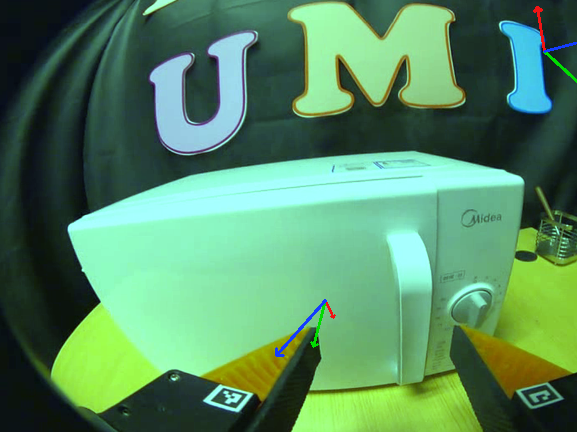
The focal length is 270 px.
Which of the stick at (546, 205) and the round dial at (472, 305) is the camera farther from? The stick
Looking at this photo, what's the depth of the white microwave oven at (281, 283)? 6.8 inches
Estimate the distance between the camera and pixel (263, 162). 22.4 inches
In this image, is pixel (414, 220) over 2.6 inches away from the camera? Yes
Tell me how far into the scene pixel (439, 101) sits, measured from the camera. 17.4 inches
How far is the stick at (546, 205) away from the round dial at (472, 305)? 16.2 inches
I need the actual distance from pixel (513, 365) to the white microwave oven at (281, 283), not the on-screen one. 5.7 inches
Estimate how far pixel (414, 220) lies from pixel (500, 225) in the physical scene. 2.4 inches
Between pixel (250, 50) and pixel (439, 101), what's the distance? 17.3 inches
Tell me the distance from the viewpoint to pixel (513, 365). 2.5 inches
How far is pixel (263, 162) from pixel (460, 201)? 18.9 inches
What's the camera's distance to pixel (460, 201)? 5.2 inches
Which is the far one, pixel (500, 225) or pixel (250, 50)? Pixel (250, 50)
